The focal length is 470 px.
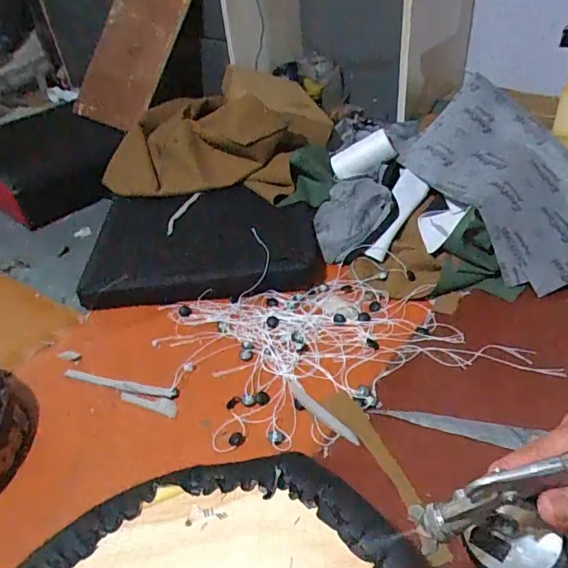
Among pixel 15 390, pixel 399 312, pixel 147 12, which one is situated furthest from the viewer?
pixel 147 12

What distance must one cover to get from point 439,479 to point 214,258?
504mm

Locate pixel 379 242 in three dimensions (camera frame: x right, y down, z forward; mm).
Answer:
(174, -75, 868)

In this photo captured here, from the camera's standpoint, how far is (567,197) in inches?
31.27

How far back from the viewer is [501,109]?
2.859 feet

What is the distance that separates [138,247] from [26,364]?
27.2cm

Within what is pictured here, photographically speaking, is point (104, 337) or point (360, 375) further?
point (104, 337)

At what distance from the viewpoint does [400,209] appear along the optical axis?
88.1cm

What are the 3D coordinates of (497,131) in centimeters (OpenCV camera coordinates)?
(38.8, -27.7, 86.1)

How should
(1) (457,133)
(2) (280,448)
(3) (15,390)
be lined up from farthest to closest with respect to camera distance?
(1) (457,133), (3) (15,390), (2) (280,448)

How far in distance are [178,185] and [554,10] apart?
0.866 m

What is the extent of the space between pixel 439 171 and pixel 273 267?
1.164 feet

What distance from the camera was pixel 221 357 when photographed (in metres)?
0.729

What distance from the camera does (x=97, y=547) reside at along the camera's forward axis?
445mm

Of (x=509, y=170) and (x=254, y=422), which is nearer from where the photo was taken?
(x=254, y=422)

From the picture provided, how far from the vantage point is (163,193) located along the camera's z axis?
1018 millimetres

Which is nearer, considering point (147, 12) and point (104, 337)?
point (104, 337)

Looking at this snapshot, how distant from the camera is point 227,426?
63.3 centimetres

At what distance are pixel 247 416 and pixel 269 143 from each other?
56.6cm

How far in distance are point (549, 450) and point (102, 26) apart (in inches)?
60.00

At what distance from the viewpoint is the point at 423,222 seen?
0.857 metres

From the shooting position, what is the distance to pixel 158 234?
2.991 feet

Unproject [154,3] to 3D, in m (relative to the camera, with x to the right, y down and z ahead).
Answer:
(-0.334, -0.723, 1.221)
